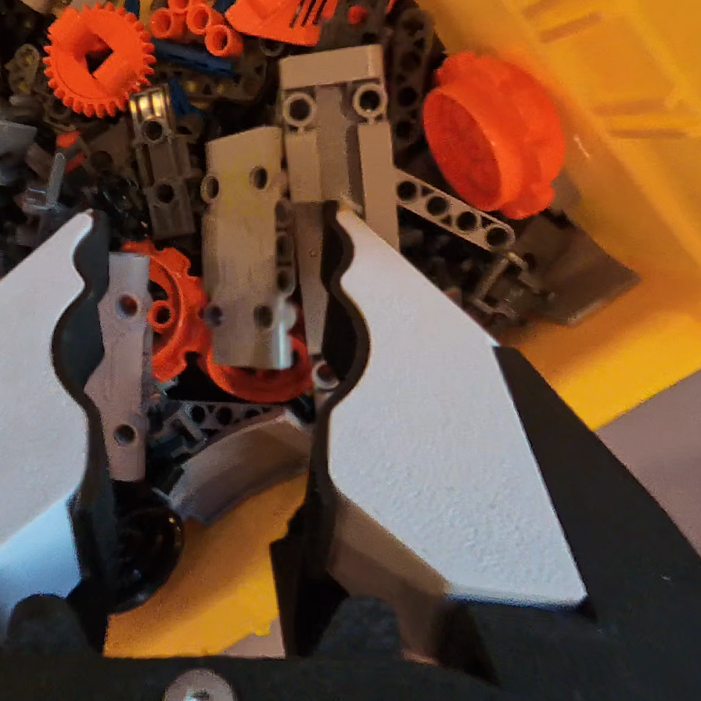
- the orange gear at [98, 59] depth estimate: 151 mm
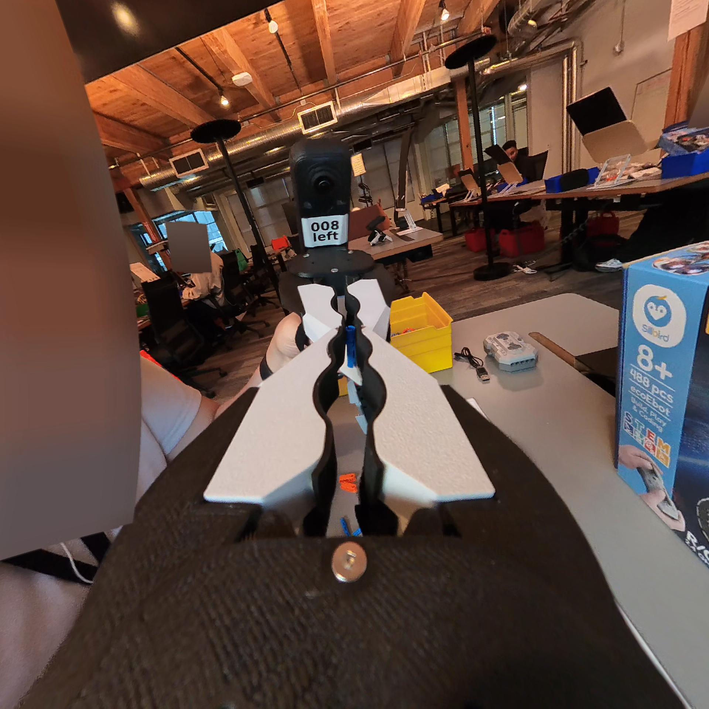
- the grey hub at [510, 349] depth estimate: 515 mm
